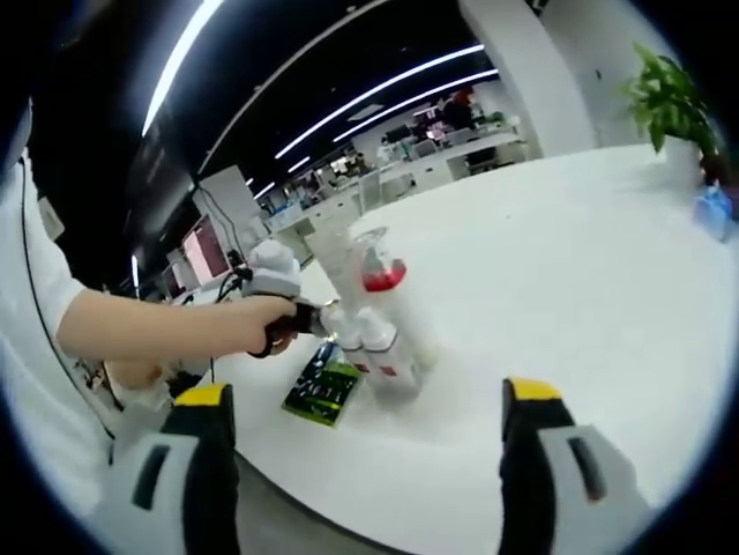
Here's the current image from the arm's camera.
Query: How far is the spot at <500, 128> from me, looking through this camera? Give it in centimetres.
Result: about 360.8 cm
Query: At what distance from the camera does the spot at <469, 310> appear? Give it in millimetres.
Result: about 311 mm
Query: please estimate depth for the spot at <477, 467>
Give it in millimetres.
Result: about 137 mm
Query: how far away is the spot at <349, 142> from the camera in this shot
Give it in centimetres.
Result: about 499.9 cm
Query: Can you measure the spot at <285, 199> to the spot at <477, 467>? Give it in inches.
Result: about 218.6 in
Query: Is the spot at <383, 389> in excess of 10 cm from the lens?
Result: yep
